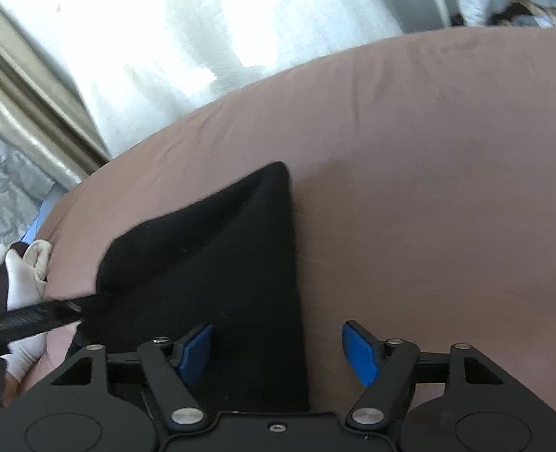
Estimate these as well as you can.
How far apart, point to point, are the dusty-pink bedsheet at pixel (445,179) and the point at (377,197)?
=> Approximately 5.1 centimeters.
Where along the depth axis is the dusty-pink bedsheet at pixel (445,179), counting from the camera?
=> Approximately 18.9 centimeters.
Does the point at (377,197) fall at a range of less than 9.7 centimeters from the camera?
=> No.
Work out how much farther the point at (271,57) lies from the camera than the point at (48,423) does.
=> Approximately 53.4 centimeters.
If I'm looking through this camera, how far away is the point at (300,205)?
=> Approximately 23.7 centimeters.
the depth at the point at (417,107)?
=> Approximately 24.3 centimeters.
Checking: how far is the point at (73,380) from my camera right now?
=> Approximately 6.5 centimeters.
